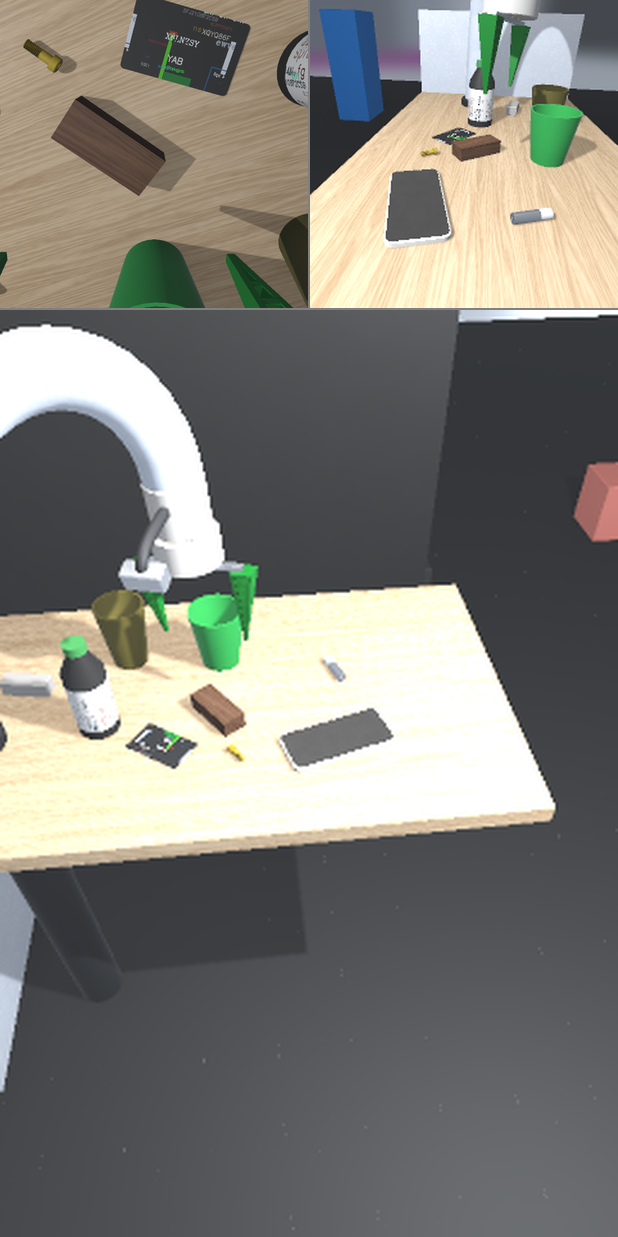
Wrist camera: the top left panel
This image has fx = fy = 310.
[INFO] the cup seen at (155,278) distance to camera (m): 0.223
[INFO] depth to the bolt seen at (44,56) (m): 0.227
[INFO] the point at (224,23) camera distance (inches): 9.2
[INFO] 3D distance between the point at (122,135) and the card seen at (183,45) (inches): 3.2
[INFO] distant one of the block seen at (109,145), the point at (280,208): point at (280,208)
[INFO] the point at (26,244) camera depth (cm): 28.6
